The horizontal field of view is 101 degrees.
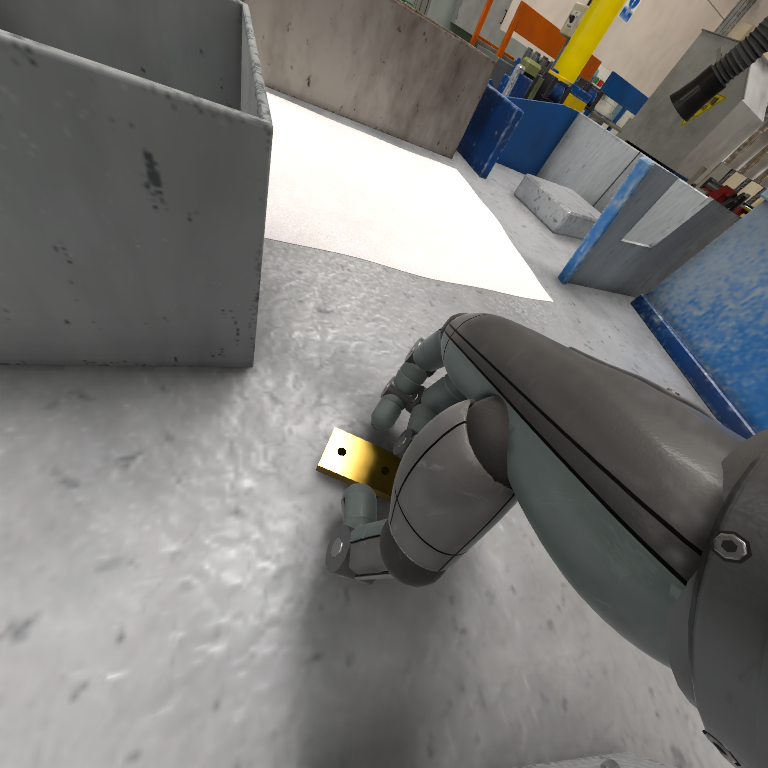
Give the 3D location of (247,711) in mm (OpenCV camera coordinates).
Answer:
(-54, 129, 124)

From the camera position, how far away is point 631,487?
0.175 feet

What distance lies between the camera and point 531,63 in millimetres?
938

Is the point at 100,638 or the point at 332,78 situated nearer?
the point at 100,638

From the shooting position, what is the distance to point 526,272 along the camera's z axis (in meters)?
0.495

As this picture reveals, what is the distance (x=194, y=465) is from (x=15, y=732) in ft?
0.320

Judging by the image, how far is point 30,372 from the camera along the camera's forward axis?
0.164m

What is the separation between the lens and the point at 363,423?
221 millimetres

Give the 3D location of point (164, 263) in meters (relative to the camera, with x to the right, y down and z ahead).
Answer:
(-0.097, -0.053, 0.139)

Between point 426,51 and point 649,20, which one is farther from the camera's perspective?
point 649,20

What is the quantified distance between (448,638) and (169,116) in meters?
0.250

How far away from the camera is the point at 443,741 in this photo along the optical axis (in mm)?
140

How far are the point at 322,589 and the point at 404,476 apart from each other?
99 millimetres

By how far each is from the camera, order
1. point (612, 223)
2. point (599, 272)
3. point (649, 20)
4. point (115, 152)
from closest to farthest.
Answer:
point (115, 152) → point (612, 223) → point (599, 272) → point (649, 20)

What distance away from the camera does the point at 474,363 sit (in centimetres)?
10.5

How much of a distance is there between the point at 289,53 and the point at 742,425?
88.3 centimetres

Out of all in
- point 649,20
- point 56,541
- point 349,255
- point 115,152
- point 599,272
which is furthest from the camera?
point 649,20

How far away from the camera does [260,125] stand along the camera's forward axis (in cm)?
10.9

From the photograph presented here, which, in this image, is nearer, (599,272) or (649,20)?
(599,272)

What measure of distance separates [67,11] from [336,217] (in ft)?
0.755

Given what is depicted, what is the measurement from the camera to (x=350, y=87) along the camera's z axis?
580mm

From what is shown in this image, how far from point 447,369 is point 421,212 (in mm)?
438

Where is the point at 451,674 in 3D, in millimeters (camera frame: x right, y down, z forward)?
(33, 144, 155)
